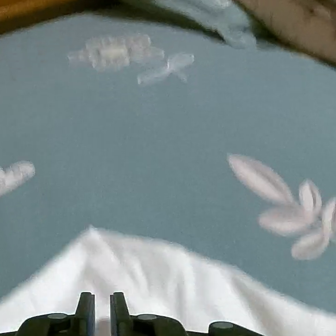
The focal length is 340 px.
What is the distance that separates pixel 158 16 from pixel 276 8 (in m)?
0.26

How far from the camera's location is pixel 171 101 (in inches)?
15.70

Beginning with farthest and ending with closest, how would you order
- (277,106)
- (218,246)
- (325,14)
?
(325,14)
(277,106)
(218,246)

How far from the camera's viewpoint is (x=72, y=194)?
0.898 ft

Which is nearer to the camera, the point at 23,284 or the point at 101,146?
the point at 23,284

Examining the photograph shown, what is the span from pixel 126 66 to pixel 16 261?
350mm

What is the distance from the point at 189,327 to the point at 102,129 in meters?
0.23

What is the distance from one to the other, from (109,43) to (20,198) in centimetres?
40.1

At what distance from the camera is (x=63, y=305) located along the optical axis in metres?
0.18

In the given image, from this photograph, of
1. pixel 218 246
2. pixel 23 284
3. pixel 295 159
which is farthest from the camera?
pixel 295 159

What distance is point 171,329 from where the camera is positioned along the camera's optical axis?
88mm

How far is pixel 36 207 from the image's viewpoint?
0.26 metres

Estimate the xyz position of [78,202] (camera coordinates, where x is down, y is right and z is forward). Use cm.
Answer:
(2.7, -7.1, 26.5)

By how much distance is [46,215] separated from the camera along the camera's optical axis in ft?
0.83

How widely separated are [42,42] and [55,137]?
0.38 meters

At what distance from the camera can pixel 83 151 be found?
0.32 m

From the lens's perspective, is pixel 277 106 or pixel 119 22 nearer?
pixel 277 106

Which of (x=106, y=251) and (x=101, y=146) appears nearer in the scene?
(x=106, y=251)

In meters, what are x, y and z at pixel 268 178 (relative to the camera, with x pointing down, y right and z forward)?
(0.006, 0.088, 0.291)

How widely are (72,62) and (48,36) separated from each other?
0.636 ft

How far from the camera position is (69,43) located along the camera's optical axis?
1.976ft

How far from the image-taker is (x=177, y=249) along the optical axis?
8.24 inches

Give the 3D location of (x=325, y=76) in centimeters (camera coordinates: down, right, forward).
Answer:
(-14.9, 25.0, 48.9)
